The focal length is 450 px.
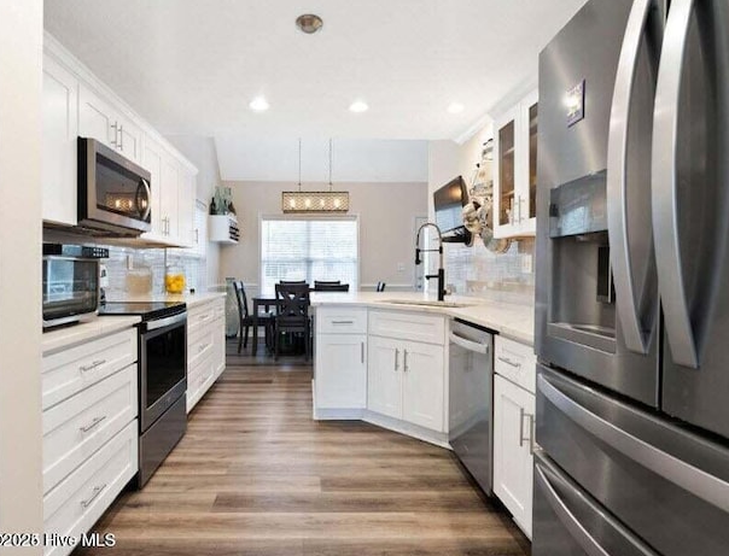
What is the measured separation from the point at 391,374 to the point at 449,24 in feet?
6.91

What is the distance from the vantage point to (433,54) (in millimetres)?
2407

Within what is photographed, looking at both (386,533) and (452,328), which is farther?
(452,328)

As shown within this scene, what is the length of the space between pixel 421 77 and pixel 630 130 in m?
2.20

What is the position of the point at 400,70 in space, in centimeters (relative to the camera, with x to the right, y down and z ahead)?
(21, -122, 262)

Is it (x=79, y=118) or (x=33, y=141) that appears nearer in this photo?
(x=33, y=141)

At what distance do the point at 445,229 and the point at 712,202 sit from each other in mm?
3137

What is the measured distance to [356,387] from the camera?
3.25m

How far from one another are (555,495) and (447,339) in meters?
1.63

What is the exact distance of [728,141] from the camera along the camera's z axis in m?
0.61

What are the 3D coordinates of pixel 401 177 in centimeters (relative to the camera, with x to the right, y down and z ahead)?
(65, -177, 786)

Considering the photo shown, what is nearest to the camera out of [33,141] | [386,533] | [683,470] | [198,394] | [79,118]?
[683,470]

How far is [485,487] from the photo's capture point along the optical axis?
2.08 metres

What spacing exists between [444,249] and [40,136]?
381cm

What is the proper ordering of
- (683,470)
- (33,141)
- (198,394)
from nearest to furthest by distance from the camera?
(683,470)
(33,141)
(198,394)

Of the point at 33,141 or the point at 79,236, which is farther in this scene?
the point at 79,236

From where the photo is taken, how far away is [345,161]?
7612mm

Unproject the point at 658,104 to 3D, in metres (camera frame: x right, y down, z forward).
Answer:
(0.44, -0.26, 0.66)

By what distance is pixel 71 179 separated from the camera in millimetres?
2203

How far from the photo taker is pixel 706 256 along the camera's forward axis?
25.1 inches

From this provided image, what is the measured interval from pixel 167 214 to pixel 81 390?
236 cm

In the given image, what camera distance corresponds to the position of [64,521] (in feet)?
5.40

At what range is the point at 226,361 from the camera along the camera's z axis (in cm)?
542
